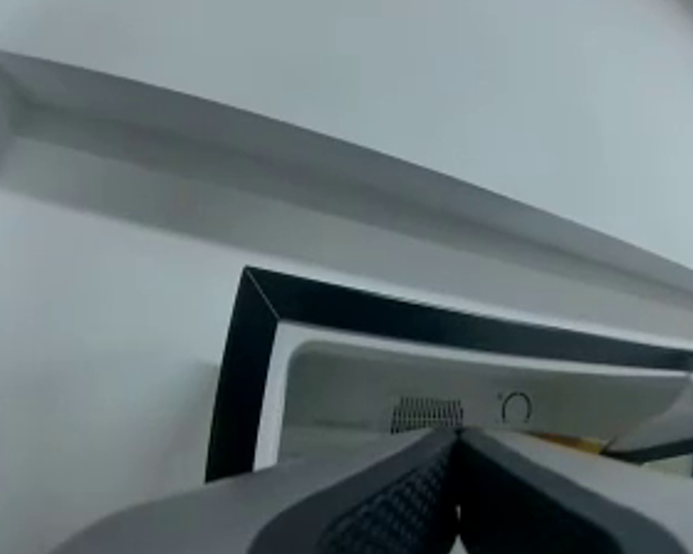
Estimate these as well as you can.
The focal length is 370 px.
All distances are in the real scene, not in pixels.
[INFO] the spot at (597, 119) to the spot at (167, 248) dist: 34.7 inches
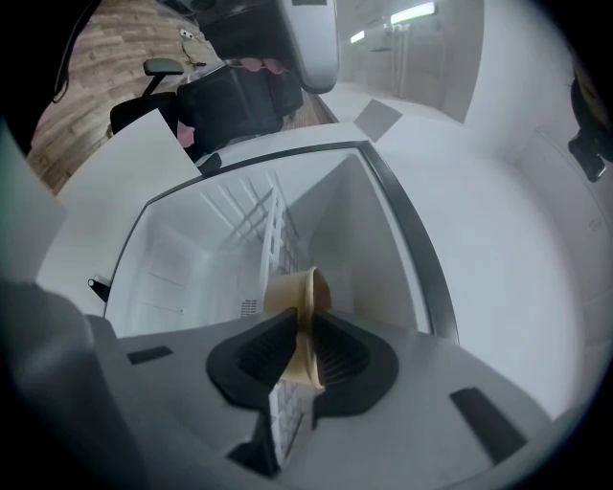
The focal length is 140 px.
[INFO] the spot at (292, 227) to the spot at (370, 167) dist: 7.2 inches
